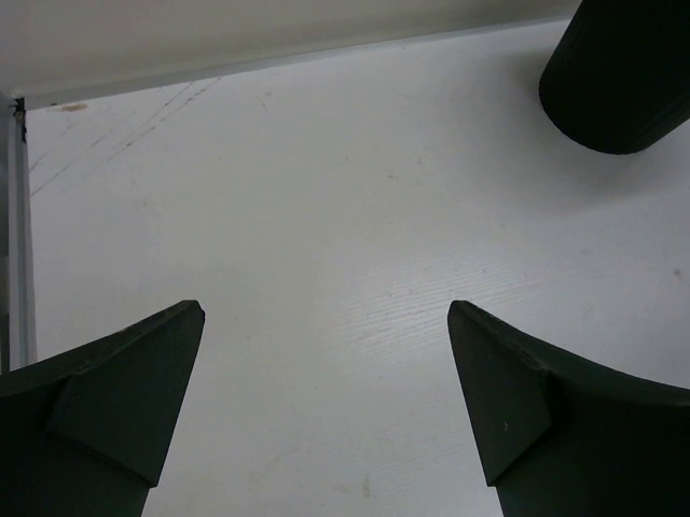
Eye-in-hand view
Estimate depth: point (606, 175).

0.555 metres

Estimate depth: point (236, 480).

0.391 metres

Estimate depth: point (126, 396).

0.095 metres

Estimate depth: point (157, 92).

0.552 metres

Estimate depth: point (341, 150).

0.538 metres

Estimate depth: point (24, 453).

0.065 metres

